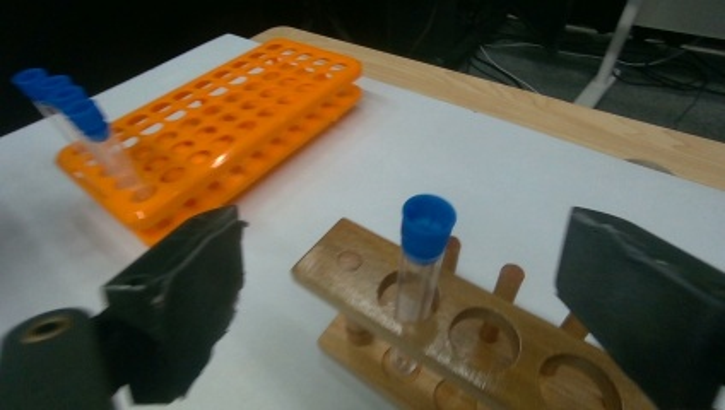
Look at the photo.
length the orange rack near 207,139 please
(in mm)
240
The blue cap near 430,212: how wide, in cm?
1.4
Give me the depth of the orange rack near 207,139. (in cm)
28.4
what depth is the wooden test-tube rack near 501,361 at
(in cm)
12.1
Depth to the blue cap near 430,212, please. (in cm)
11.4
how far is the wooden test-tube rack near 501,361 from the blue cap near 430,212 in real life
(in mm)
55
